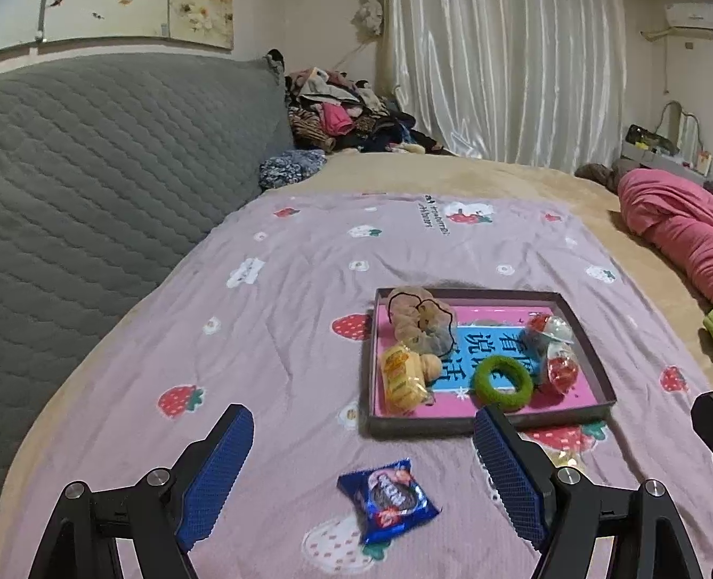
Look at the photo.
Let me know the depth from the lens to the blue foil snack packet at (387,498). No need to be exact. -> Somewhere near 242 mm.
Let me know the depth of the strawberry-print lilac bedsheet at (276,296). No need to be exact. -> Somewhere near 535 mm.
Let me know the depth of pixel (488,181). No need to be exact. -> Somewhere near 1135 mm.
